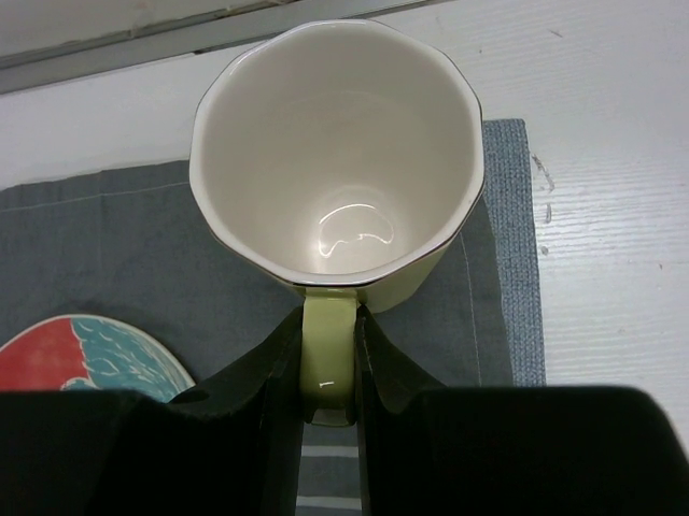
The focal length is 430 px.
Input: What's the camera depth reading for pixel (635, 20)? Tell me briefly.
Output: About 25.3 cm from the camera.
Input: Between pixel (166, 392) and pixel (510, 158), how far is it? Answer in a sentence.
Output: It's about 26.3 cm.
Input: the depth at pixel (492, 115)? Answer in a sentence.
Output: That's 26.3 cm.
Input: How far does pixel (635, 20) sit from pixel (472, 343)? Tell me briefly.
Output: Close to 21.8 cm.
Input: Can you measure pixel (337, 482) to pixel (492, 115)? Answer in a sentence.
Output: I'd say 24.3 cm.
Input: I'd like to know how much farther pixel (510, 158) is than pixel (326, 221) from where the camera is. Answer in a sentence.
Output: Pixel (510, 158) is farther by 6.5 cm.
